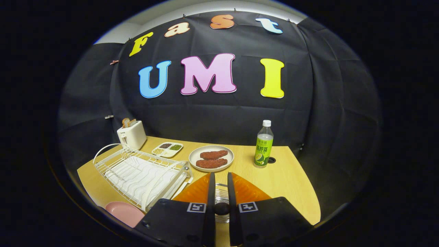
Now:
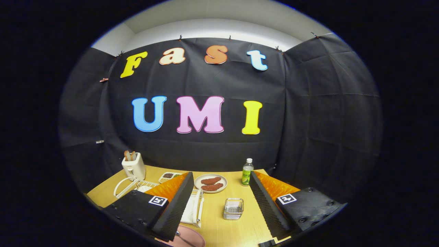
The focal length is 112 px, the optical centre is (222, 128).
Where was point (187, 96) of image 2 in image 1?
[193, 56]
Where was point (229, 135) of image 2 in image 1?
[244, 97]
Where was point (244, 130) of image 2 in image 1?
[263, 92]
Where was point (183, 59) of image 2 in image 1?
[187, 29]
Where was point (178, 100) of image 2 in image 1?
[183, 61]
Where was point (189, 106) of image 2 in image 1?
[195, 65]
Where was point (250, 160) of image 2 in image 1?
[268, 122]
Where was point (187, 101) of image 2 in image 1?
[192, 60]
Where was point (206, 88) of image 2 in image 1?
[213, 48]
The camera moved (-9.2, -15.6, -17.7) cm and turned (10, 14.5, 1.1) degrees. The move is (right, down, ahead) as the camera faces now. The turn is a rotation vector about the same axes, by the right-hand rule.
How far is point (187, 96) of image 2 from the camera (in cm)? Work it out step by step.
Same point in image 1: (193, 56)
Lens distortion: too large to triangulate
Depth ≈ 76.1 cm
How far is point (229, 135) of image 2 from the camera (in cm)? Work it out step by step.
Same point in image 1: (244, 97)
Lens distortion: too large to triangulate
Depth ≈ 83.8 cm
